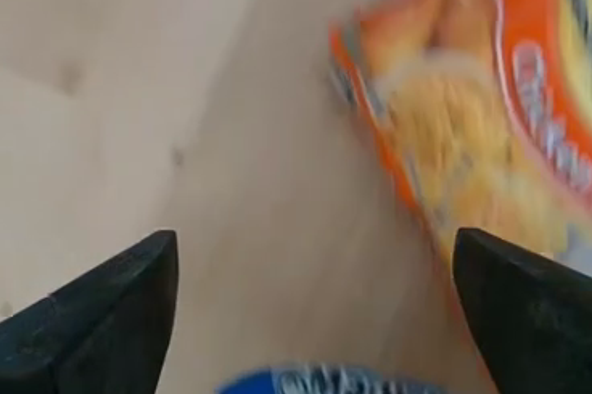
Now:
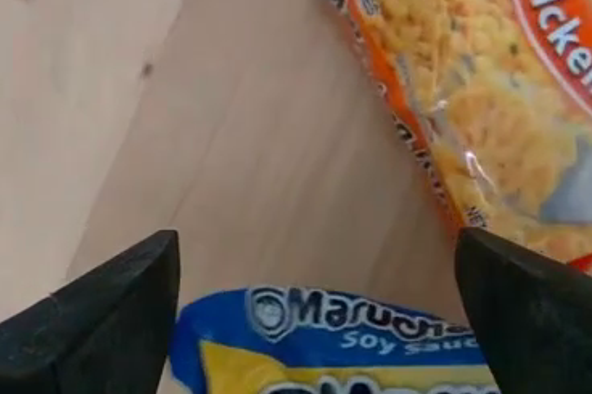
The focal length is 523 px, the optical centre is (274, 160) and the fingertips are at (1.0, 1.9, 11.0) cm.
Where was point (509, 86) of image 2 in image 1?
[504, 182]
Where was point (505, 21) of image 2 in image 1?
[500, 127]
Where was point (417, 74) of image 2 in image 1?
[423, 172]
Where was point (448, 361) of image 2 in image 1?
out of view
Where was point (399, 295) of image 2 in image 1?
[409, 366]
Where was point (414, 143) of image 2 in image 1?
[421, 231]
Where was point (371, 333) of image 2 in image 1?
out of view
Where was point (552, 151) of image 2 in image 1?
[546, 238]
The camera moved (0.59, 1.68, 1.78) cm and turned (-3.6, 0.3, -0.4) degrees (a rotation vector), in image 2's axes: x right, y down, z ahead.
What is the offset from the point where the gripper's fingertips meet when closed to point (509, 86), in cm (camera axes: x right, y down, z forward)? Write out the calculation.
Same point in image 1: (504, 182)
Lens distortion: small
Without the rotation = (504, 182) rotated by (3.6, -0.3, 0.4) degrees = (501, 151)
Parallax in y = 151 − 86 = 65 px
Pixels from centre = 151 − 160 = -9 px
Depth = (focal length × move down − pixels from centre × move ahead) ÷ parallax = (523 × 1.68 − (-9) × 1.78) ÷ 65 = (878.64 − (-16.02)) ÷ 65 = 894.66 ÷ 65 = 13.8 cm
Right of the camera = (x − centre x) × depth ÷ focal length = (509 − 274) × 13.8 ÷ 523 = 6.2 cm
Down from the camera = (y − centre y) × depth ÷ focal length = (86 − 160) × 13.8 ÷ 523 = -2.0 cm
Offset = (right, down, depth) − fingertips = (6.2, -2.0, 13.8) − (1.0, 1.9, 11.0) = (5.2, -3.9, 2.8) cm
Would the fingertips close on that exact spot? no
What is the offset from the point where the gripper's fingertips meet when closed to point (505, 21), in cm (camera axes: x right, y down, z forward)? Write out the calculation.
Same point in image 1: (500, 127)
Lens distortion: small
Without the rotation = (500, 127) rotated by (3.6, -0.3, 0.4) degrees = (498, 96)
Parallax in y = 96 − 21 = 75 px
Pixels from centre = 96 − 160 = -64 px
Depth = (focal length × move down − pixels from centre × move ahead) ÷ parallax = (523 × 1.68 − (-64) × 1.78) ÷ 75 = (878.64 − (-113.92)) ÷ 75 = 992.56 ÷ 75 = 13.2 cm
Right of the camera = (x − centre x) × depth ÷ focal length = (505 − 274) × 13.2 ÷ 523 = 5.8 cm
Down from the camera = (y − centre y) × depth ÷ focal length = (21 − 160) × 13.2 ÷ 523 = -3.5 cm
Offset = (right, down, depth) − fingertips = (5.8, -3.5, 13.2) − (1.0, 1.9, 11.0) = (4.8, -5.4, 2.2) cm
Would the fingertips close on that exact spot? no
